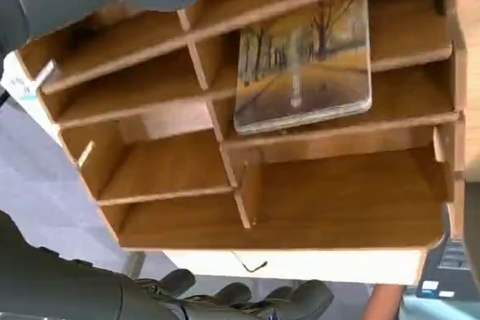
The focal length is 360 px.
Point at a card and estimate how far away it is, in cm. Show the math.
Pixel: (302, 68)
Endpoints: (237, 77), (369, 53)
Apparent size = sqrt((369 - 237)**2 + (77 - 53)**2) = 134 px
True size ~ 5.6 cm
Depth = focal length * true size / apparent size = 360 * 5.6 / 134 = 15.0 cm
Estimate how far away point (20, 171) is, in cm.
209.8
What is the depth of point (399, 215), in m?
0.18
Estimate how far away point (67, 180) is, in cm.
205.3
